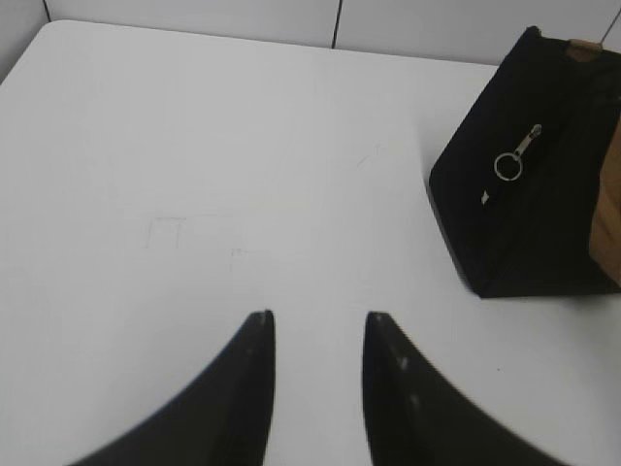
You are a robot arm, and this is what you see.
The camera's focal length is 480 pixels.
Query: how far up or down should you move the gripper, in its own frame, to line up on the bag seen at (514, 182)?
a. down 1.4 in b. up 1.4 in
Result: a. down 1.4 in
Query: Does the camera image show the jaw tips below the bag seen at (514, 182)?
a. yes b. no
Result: a. yes
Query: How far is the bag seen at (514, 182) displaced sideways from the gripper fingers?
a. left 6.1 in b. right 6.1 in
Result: b. right 6.1 in
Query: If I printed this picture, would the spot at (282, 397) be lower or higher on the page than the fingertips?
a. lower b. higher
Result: a. lower
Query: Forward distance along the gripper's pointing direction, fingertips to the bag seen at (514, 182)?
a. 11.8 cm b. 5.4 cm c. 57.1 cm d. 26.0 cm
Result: d. 26.0 cm
